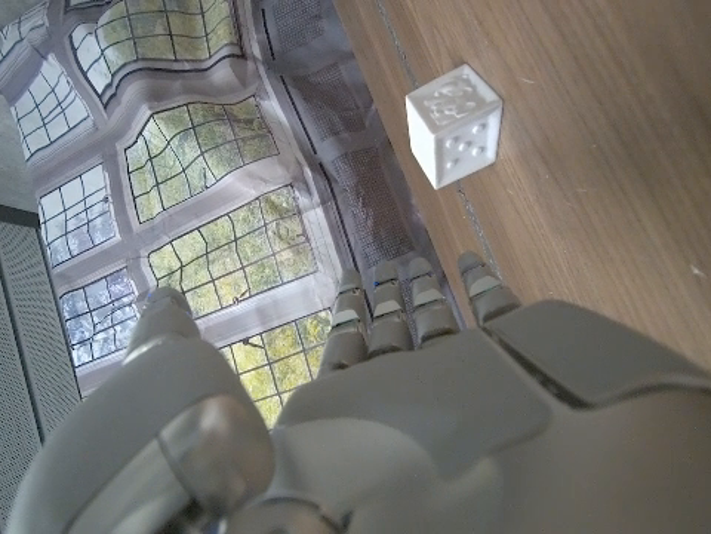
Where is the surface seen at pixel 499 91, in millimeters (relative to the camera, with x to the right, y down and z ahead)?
(101, -114, 246)

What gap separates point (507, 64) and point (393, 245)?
0.41m

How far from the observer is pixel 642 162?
15.7 centimetres

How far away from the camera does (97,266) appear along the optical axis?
69.4 centimetres

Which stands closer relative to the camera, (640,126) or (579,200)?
(640,126)

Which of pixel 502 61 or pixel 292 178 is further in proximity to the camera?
pixel 292 178

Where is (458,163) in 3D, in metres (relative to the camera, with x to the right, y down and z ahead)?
(0.082, -0.077, 0.278)

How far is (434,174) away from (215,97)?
0.59 meters

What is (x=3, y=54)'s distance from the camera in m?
0.76

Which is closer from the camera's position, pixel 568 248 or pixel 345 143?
pixel 568 248

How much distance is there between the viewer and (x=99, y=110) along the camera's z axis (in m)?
0.70

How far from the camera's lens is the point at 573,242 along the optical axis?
0.23 meters

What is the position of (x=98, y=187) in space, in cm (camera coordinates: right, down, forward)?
(-58.0, -16.4, 70.1)

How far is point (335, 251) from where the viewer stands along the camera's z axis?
23.88 inches

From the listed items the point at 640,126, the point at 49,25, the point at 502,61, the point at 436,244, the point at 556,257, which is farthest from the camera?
the point at 49,25

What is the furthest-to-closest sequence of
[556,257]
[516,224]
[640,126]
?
[516,224] > [556,257] > [640,126]

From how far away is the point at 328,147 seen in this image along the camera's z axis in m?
0.64

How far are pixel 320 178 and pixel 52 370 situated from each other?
4.800 ft

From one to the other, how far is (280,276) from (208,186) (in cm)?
22.7

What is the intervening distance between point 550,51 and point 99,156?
87.2 cm

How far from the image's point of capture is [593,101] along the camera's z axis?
0.17m

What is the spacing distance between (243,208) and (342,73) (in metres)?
0.34

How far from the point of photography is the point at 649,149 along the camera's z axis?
0.497 feet
